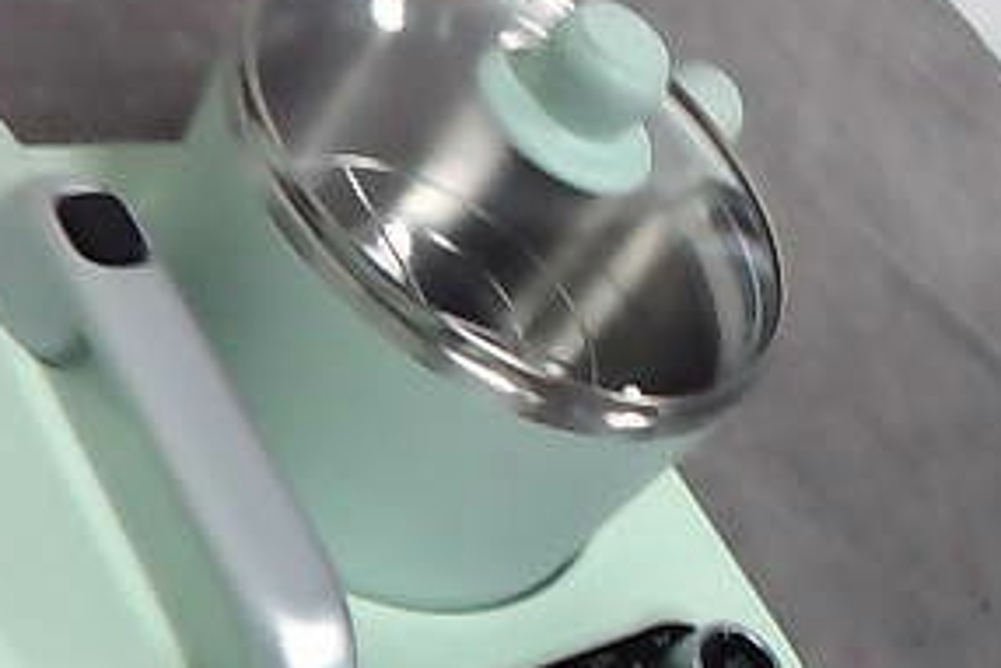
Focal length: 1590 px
Which object, the lid @ x=488, y=155 or the side handle @ x=61, y=260, has more distance to the camera?
[A] the side handle [B] the lid
Answer:
B
dist the lid @ x=488, y=155 to the side handle @ x=61, y=260?
[A] 116 millimetres [B] 76 millimetres
Answer:
A
How far does the lid @ x=488, y=155 extend at its longest?
[A] 249 millimetres [B] 675 millimetres [C] 151 millimetres [D] 410 millimetres
Answer:
C
